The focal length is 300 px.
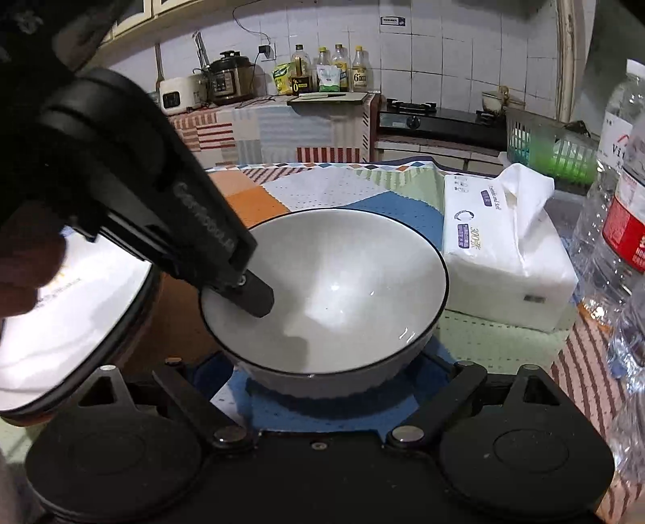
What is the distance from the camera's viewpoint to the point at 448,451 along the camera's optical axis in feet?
0.159

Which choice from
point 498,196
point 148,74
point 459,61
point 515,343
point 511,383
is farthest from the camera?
point 148,74

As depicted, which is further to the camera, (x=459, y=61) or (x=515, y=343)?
(x=459, y=61)

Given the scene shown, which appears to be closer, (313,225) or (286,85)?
(313,225)

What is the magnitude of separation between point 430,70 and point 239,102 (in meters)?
0.952

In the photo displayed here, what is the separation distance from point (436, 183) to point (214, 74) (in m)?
1.366

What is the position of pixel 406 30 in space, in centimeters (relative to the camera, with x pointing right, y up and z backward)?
(42.3, 119.2, -101.5)

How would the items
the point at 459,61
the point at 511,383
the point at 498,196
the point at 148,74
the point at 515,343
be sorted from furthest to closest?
the point at 148,74, the point at 459,61, the point at 498,196, the point at 515,343, the point at 511,383

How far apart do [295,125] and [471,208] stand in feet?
3.444

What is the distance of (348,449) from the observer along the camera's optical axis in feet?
0.178

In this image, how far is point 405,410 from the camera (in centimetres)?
14.3

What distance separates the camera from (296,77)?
1.207m

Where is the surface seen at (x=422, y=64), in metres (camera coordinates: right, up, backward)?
(0.508, 1.044, -1.117)

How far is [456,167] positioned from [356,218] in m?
1.078

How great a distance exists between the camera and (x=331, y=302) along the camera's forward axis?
6.90 inches

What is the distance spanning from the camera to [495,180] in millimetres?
216

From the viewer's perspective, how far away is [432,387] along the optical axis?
0.104 m

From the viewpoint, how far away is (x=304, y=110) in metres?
1.015

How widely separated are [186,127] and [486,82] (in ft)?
4.793

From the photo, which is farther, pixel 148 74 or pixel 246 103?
pixel 148 74

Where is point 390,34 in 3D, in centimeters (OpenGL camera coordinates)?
(34.8, 117.5, -105.3)

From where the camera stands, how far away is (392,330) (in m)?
0.148

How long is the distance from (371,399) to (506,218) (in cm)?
14.6
